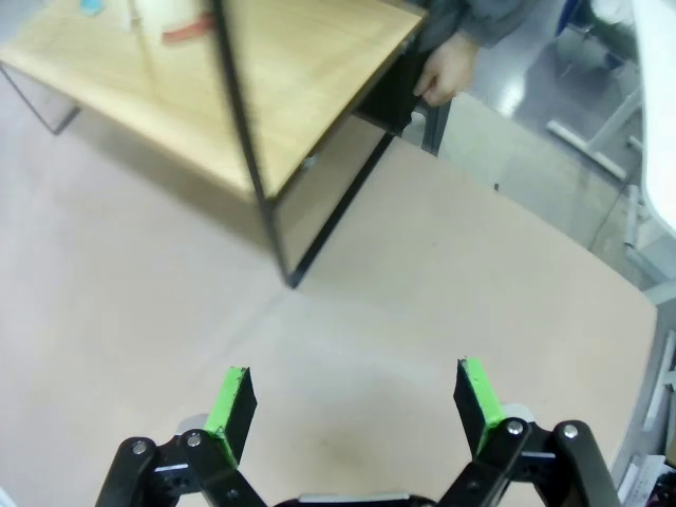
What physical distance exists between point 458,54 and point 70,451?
0.716 metres

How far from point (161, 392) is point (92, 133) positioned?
33.6 centimetres

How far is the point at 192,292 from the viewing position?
1.119 feet

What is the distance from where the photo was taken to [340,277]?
0.351 metres

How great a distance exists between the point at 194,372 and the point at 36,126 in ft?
1.441

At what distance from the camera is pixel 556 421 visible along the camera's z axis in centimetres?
31.1

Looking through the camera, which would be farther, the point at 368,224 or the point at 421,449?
the point at 368,224

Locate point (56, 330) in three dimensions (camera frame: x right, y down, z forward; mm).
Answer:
(-298, 70, 320)

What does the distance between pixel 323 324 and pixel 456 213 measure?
6.97 inches

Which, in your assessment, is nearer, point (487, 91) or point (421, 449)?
point (421, 449)

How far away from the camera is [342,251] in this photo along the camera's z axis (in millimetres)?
359

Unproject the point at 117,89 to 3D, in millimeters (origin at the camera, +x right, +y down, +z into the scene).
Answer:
(-156, -124, 217)

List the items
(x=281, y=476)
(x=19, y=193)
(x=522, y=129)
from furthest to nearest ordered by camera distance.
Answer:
(x=522, y=129)
(x=19, y=193)
(x=281, y=476)

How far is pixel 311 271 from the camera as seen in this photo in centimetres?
35.2

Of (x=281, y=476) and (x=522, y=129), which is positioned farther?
(x=522, y=129)

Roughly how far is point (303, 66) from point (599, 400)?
41.6 cm

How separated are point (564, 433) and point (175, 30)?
334mm

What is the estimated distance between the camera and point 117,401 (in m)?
0.304

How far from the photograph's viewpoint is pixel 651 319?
0.348 meters

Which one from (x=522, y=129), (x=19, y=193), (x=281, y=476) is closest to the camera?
(x=281, y=476)

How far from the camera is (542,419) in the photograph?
1.025ft

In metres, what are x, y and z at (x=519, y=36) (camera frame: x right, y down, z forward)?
(1.029, -1.295, 1.717)

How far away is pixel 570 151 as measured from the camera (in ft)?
4.897
